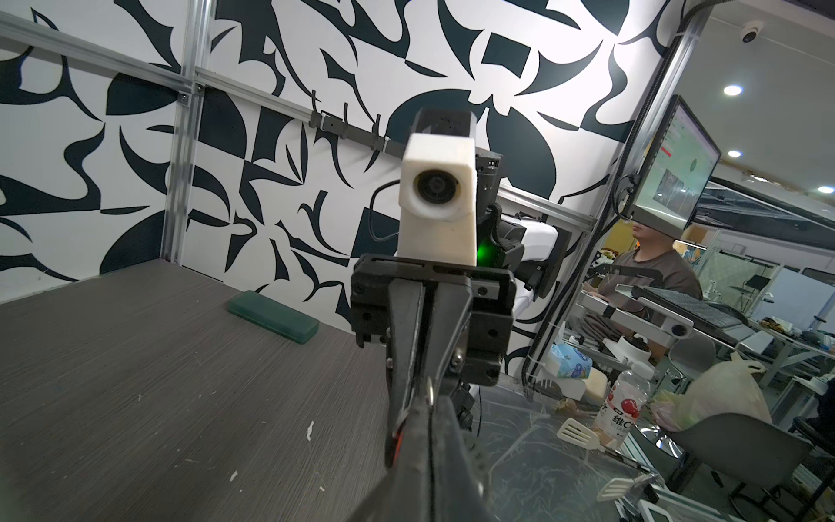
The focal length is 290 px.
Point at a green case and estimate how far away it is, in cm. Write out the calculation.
Location: (253, 307)
Edges: (233, 298), (314, 334)
Size in pixels = √((314 − 233)² + (334 − 298)²) = 89 px
True size ≈ 20.0 cm
Distance = focal length × true size / size in pixels = 290 × 20.0 / 89 = 65.2 cm
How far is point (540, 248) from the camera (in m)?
0.446
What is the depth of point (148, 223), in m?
0.719
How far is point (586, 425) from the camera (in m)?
0.713
